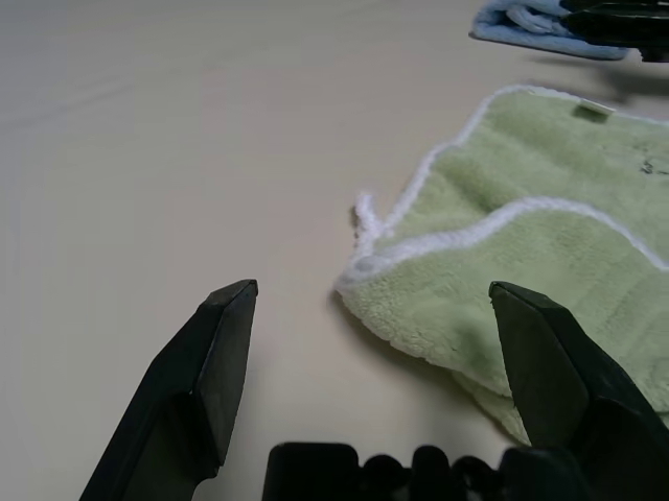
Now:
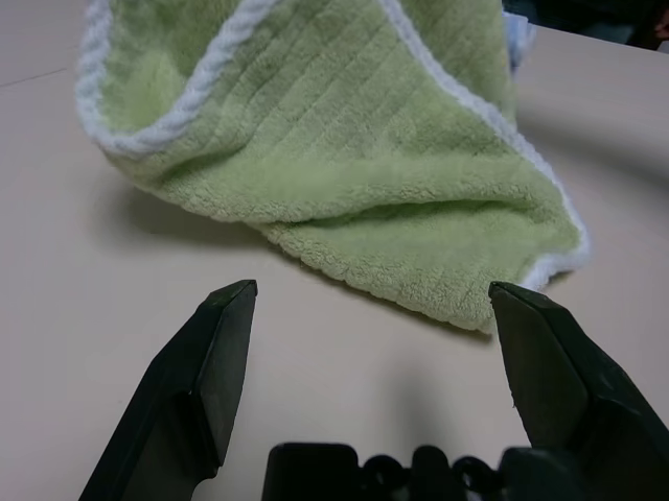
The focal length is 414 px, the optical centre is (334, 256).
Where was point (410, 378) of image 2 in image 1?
hidden
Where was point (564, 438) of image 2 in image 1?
on the gripper
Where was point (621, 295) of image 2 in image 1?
out of view
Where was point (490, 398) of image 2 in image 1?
hidden
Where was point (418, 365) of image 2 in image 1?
hidden
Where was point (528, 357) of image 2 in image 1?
on the gripper
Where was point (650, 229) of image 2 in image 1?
out of view
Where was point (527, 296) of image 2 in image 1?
on the gripper
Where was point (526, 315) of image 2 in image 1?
on the gripper
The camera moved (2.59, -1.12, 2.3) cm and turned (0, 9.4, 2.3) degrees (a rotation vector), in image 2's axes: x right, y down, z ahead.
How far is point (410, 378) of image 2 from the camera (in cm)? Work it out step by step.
In image 1: hidden, so can't triangulate
Depth ~ 18.2 cm
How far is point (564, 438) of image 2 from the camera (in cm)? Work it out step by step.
In image 1: it moves with the camera, so can't triangulate
Depth ~ 7.6 cm
